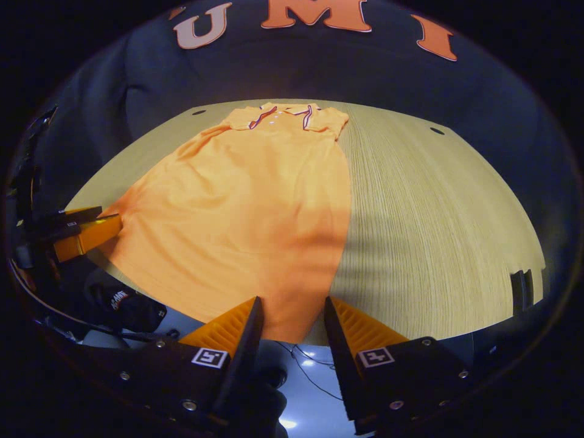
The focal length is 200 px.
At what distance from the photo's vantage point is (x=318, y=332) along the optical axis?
12.1cm

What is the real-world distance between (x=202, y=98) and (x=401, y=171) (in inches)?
31.32

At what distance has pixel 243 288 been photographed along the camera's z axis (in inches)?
5.58

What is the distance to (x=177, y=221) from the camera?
18.5 centimetres

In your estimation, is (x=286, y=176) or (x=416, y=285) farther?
(x=286, y=176)

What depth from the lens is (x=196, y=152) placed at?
289mm

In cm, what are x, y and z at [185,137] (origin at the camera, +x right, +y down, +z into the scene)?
(-25.0, -21.9, 37.3)

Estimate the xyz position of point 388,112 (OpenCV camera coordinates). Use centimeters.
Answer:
(34.0, -43.0, 52.9)

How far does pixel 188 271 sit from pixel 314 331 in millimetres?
120

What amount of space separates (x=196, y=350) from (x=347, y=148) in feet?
1.132

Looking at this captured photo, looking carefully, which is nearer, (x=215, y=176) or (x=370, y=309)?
(x=370, y=309)

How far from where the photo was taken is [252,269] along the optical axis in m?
0.152

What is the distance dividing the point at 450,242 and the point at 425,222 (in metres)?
0.043

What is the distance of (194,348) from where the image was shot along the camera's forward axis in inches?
2.35

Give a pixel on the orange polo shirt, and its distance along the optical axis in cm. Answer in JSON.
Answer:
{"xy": [246, 207], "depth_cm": 19.8}

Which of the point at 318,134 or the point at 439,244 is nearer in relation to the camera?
the point at 439,244

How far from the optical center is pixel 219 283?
143 mm

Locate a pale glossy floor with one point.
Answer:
[310,405]

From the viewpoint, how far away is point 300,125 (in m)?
0.364
